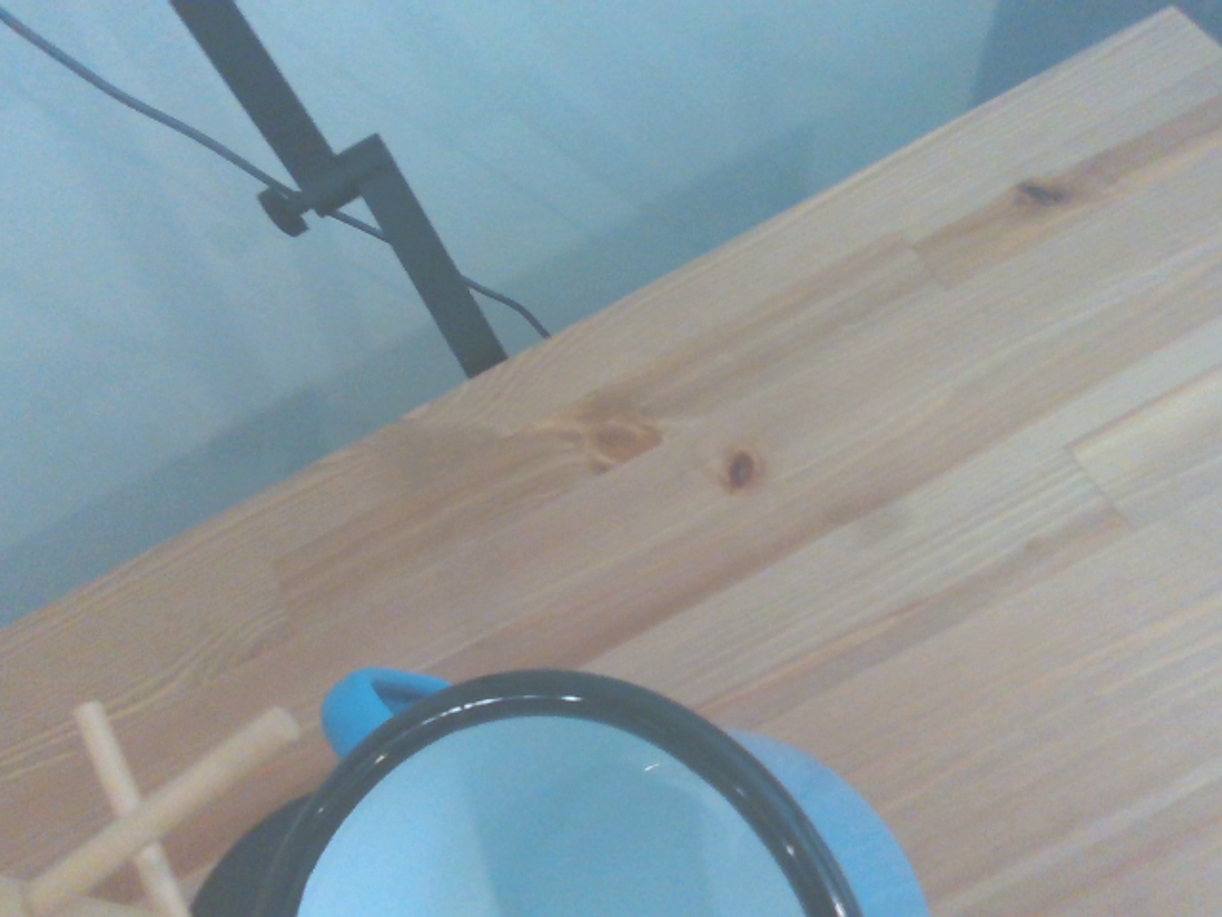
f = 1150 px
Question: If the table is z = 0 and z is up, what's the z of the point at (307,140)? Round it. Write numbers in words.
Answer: five centimetres

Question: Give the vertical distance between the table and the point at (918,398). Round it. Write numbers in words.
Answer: zero centimetres

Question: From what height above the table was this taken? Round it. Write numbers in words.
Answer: forty-six centimetres

